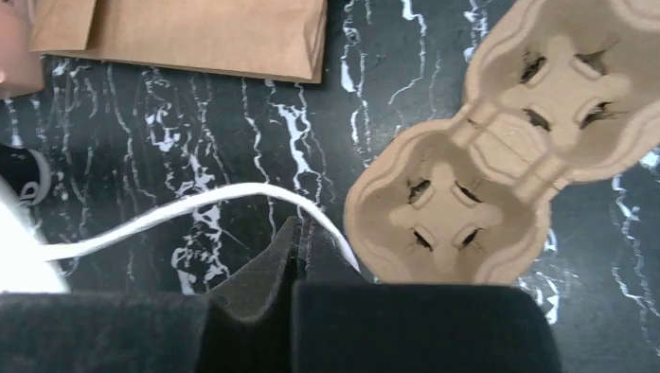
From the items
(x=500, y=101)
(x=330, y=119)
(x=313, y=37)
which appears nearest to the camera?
(x=500, y=101)

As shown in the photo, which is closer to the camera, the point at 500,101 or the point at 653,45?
the point at 653,45

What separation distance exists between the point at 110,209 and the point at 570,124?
40.5 centimetres

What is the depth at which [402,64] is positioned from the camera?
0.328 meters

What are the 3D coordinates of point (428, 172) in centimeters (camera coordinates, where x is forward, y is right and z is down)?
(28.4, 6.8, -1.0)

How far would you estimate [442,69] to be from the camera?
32.0cm

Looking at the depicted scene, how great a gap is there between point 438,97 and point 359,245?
0.141 meters

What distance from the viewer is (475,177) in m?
0.254

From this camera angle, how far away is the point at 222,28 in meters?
0.319

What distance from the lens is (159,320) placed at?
1.28 inches

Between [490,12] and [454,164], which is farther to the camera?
[490,12]

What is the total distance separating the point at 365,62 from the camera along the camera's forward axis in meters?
0.336

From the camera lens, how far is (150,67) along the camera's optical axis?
0.389 meters

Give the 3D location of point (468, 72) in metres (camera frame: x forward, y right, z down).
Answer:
(0.241, 0.081, -0.067)

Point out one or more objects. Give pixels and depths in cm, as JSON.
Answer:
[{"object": "cup carrier", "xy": [527, 126], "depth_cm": 23.2}]

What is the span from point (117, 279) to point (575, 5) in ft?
1.446

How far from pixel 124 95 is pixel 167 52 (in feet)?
0.307

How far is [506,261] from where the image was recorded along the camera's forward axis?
0.759ft
